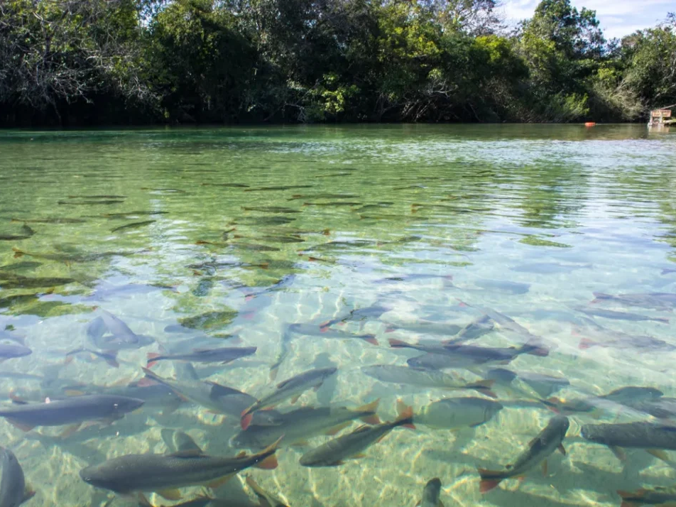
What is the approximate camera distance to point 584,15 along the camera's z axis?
52781 mm

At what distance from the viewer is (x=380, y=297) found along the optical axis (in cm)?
354

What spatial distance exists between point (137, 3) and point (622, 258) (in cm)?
2722

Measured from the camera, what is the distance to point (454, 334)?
2992 millimetres

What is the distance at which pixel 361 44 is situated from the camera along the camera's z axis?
116 feet

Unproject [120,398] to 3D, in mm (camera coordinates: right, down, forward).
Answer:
(-880, 584, 2355)

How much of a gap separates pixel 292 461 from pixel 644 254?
142 inches

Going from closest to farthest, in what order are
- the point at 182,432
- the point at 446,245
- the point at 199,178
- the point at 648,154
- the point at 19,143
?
the point at 182,432 → the point at 446,245 → the point at 199,178 → the point at 648,154 → the point at 19,143

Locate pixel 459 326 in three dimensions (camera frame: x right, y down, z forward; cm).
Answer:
(65, 39, 311)

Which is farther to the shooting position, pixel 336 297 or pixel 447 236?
pixel 447 236

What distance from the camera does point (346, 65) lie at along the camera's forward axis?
35406 mm

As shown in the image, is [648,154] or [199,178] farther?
[648,154]

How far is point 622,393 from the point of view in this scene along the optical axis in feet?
8.05

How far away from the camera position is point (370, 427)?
2215 mm

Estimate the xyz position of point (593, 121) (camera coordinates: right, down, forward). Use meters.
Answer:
(17.88, -9.22, 40.81)

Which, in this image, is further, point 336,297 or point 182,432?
point 336,297

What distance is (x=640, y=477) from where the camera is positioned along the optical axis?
6.44 feet

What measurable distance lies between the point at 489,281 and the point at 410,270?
1.77 feet

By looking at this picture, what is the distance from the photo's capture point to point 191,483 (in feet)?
6.07

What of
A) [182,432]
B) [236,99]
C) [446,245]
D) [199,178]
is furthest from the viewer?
[236,99]

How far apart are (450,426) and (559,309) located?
4.65ft

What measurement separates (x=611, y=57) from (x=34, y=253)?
56636 millimetres

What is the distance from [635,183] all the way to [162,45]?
2549 cm
